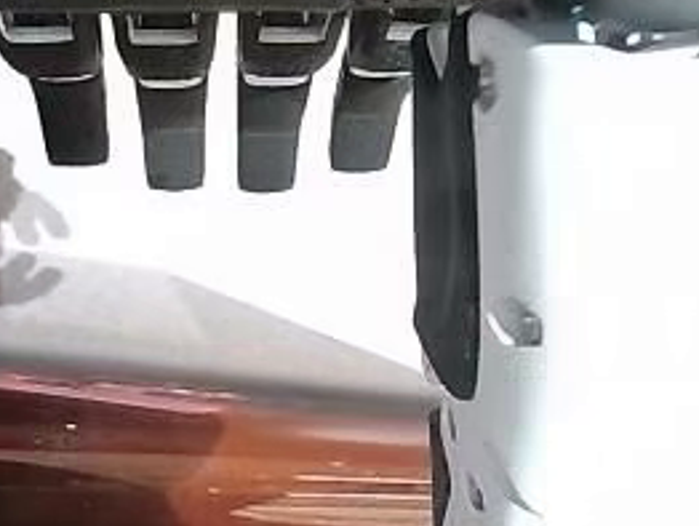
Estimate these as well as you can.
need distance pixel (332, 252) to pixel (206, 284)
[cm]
That's roughly 12.1cm.

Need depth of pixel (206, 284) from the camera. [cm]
Roughly 66.0cm.

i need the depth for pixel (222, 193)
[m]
Looks like 0.673m.

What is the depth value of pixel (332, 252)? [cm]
It's roughly 73.1cm from the lens.

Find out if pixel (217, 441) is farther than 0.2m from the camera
yes

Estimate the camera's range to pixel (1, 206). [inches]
Approximately 22.4in.

